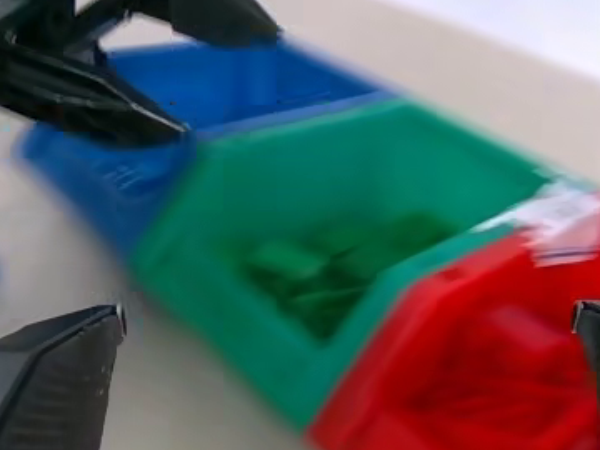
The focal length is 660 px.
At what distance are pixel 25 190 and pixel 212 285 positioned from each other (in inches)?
7.25

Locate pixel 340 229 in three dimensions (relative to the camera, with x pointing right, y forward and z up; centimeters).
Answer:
(2.3, 36.9, -0.3)

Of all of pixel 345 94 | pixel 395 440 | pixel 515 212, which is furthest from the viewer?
pixel 345 94

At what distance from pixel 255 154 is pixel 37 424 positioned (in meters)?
0.240

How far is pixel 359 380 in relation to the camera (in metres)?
0.227

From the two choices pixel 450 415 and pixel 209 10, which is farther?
pixel 209 10

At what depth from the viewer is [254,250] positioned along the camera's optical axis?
0.309 m

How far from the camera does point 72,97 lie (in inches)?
9.95

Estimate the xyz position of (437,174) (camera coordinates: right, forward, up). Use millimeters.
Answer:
(75, 361, 27)

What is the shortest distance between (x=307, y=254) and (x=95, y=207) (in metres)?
0.102

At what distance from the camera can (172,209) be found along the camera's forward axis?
290 mm

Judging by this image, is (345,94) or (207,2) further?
(345,94)

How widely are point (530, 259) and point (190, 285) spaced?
0.140 meters

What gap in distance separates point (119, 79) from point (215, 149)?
0.052 meters

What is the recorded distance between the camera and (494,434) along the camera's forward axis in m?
0.209

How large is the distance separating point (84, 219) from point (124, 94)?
0.094m

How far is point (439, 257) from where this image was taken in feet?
0.810

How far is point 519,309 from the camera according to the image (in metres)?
0.254

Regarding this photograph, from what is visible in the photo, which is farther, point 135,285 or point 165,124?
point 135,285

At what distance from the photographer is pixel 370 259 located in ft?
1.102

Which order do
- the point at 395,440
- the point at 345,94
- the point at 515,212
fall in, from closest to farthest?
the point at 395,440 → the point at 515,212 → the point at 345,94

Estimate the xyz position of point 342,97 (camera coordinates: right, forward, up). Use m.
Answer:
(0.025, 0.400, 0.075)

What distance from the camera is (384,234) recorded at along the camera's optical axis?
0.368 metres
